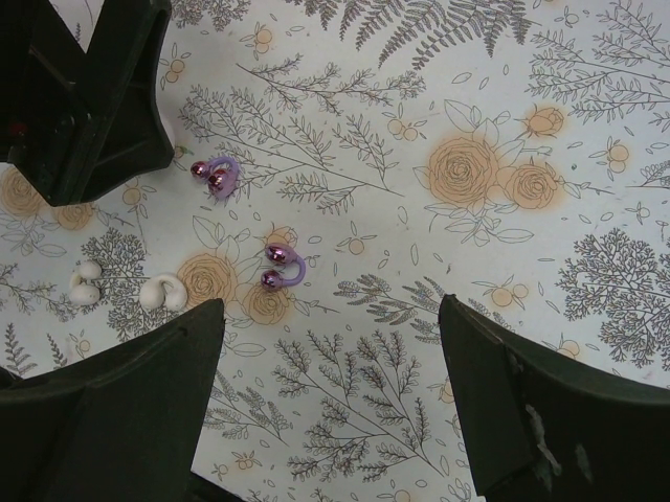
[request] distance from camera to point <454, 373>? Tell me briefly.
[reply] Close to 13.2 cm.
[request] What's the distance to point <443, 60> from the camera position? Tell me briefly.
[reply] 25.0 cm from the camera.
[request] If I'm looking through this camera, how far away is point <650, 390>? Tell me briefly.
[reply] I'd estimate 7.0 cm.
